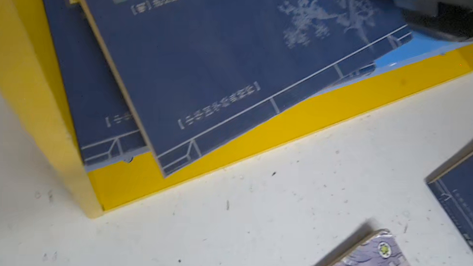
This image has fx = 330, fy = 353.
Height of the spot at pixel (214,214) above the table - 0.0 cm
